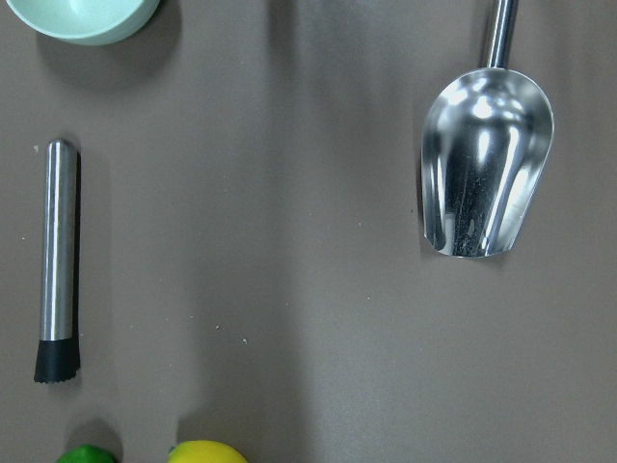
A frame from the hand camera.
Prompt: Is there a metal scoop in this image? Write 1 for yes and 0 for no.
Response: 1

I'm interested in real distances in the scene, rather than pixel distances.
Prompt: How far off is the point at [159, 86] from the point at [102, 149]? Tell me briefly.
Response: Best guess: 7.6 centimeters.

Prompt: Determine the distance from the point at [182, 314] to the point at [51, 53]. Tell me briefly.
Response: roughly 26.4 centimeters

